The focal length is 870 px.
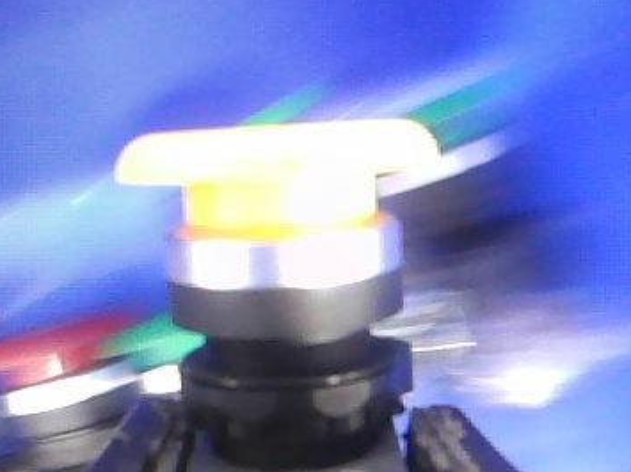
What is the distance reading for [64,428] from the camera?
0.220 m

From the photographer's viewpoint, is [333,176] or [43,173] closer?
[333,176]

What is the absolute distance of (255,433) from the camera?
0.106 metres

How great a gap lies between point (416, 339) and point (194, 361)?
130mm

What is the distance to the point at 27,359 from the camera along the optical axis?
22.3 centimetres

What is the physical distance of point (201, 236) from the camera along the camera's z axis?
0.103 m

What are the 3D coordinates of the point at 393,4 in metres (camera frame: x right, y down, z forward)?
(0.022, -0.067, 0.257)

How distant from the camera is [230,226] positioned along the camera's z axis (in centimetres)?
10.2

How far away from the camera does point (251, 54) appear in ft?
0.854

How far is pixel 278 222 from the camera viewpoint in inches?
3.92

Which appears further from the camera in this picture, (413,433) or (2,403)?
(2,403)

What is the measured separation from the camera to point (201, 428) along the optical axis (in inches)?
4.50

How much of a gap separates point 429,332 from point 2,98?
0.134 m

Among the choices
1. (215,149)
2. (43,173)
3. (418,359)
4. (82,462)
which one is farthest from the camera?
(43,173)

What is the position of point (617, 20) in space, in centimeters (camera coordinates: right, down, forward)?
(7.3, -5.2, 21.7)

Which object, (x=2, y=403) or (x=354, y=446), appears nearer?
(x=354, y=446)

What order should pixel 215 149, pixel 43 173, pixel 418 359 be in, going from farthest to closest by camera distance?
pixel 43 173 > pixel 418 359 > pixel 215 149

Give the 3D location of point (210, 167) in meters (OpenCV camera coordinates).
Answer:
(-0.012, -0.008, 0.099)

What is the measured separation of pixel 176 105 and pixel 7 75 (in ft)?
0.171

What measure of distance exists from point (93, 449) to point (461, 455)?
138mm

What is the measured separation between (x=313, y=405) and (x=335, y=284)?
16mm

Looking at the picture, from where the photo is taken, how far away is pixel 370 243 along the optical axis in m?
0.102
